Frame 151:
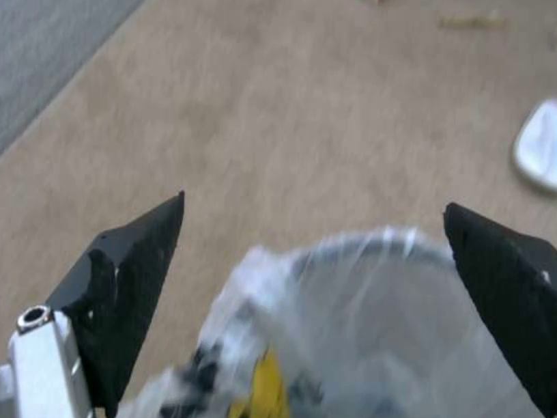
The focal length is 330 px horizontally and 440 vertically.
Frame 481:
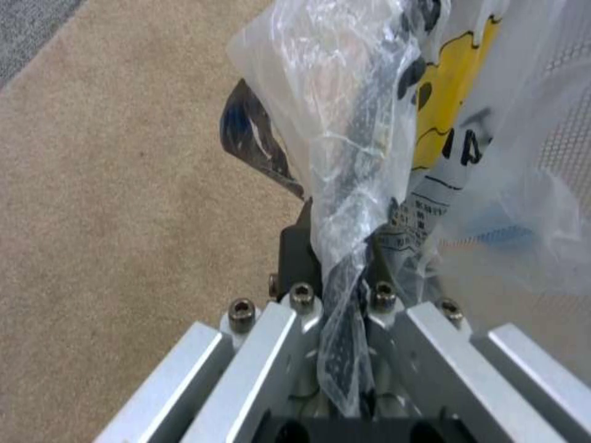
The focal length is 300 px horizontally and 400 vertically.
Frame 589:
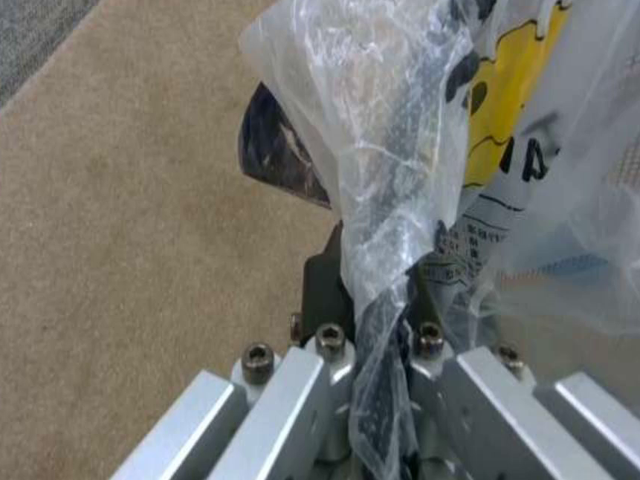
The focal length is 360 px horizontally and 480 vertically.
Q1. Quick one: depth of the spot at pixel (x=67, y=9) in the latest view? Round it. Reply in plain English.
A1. About 50 cm.

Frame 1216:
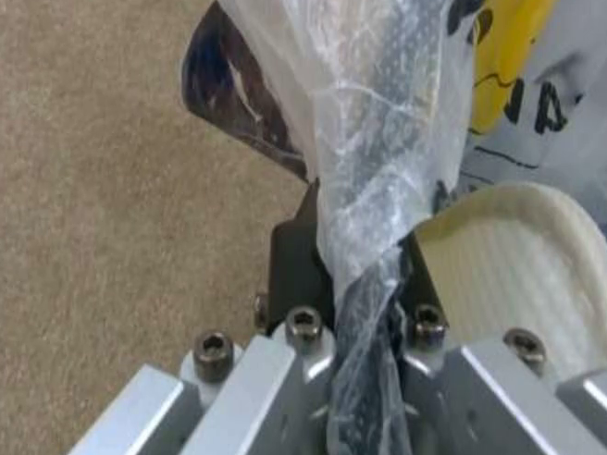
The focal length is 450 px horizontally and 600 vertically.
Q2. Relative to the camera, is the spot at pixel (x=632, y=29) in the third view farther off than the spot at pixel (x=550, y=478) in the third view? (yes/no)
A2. yes

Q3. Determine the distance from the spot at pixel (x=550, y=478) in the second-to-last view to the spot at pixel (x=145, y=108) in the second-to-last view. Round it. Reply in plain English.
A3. Around 53 cm, point to point.

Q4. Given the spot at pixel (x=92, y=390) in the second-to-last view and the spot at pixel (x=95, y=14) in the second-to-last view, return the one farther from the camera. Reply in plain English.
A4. The spot at pixel (x=95, y=14) in the second-to-last view is the farther one.

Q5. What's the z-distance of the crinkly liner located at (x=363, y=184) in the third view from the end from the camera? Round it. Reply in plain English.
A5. The depth is 10 cm.

